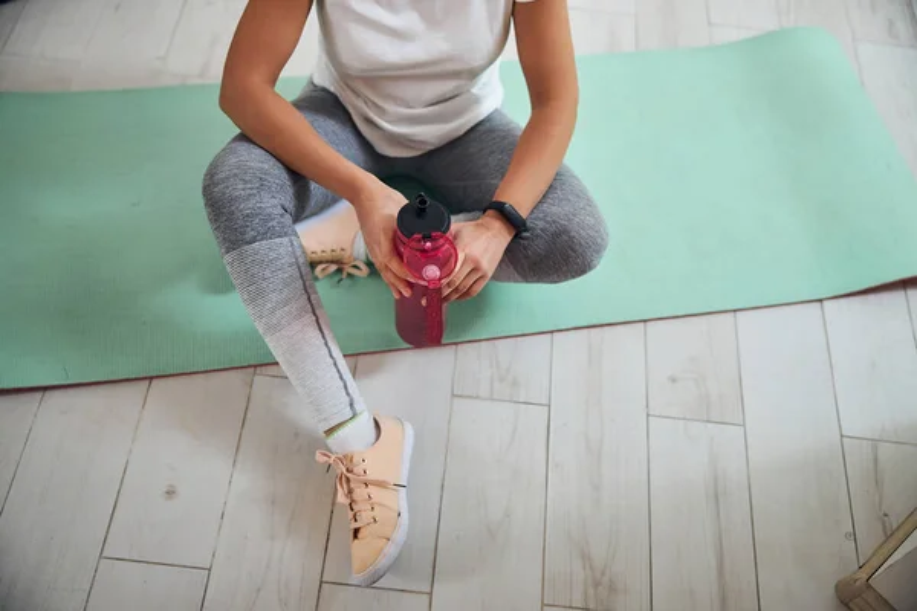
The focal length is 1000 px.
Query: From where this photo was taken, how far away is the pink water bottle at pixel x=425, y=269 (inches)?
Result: About 46.5 inches.
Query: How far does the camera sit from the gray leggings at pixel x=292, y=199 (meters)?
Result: 1.321 meters from the camera.
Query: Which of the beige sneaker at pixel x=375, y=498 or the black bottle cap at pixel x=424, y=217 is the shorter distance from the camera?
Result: I'd say the black bottle cap.
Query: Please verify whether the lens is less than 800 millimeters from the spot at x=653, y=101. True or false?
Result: false
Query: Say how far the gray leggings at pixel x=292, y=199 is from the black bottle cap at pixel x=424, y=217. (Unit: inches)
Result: It's about 10.1 inches.
